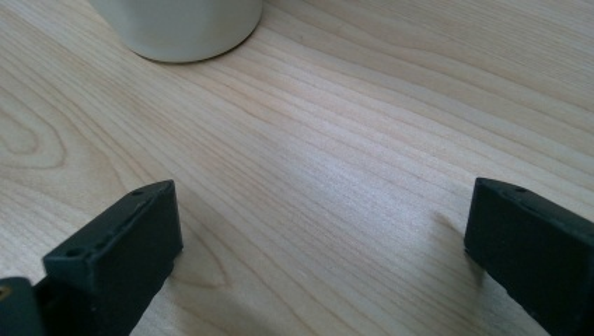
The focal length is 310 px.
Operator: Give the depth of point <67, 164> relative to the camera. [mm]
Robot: I'd estimate 109 mm.
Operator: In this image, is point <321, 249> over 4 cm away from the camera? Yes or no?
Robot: yes
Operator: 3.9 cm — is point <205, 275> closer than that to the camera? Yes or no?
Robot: no
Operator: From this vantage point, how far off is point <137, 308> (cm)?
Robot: Roughly 6.4 cm.
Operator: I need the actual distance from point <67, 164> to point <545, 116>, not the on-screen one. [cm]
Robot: Roughly 18.3 cm in a straight line.
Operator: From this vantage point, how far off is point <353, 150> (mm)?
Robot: 113 mm from the camera.
